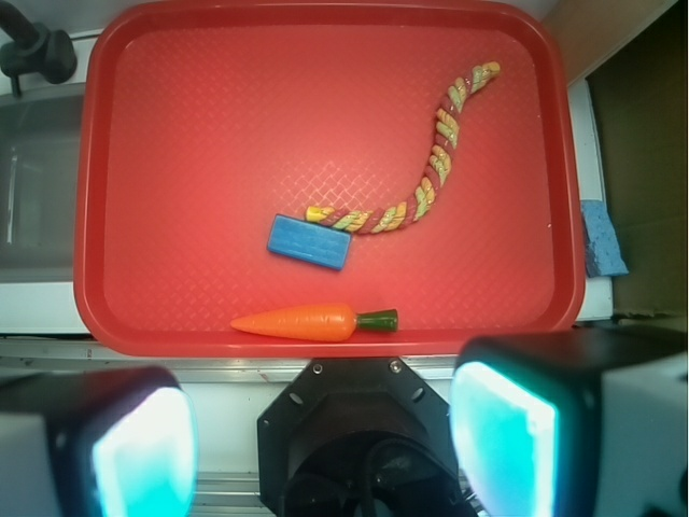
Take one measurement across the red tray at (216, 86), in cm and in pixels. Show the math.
Real size ≈ 40.6 cm
Opposite edges: (79, 179), (576, 179)
Size in the image = 576 − 79 = 497 px
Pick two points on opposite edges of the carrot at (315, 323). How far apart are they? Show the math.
Real size ≈ 12.8 cm
Opposite edges: (231, 323), (397, 323)
Size in the image = 397 − 231 = 166 px
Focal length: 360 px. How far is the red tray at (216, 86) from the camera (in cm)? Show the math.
Depth = focal length × real size / size in the image = 360 × 40.6 / 497 = 29.4 cm
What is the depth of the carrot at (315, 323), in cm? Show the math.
Depth = focal length × real size / size in the image = 360 × 12.8 / 166 = 27.8 cm
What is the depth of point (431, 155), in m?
0.290
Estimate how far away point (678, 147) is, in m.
0.232
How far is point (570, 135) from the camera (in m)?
0.282
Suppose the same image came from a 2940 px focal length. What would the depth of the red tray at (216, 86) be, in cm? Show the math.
Depth = focal length × real size / size in the image = 2940 × 40.6 / 497 = 240.2 cm
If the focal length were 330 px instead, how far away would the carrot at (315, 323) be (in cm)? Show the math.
Depth = focal length × real size / size in the image = 330 × 12.8 / 166 = 25.4 cm
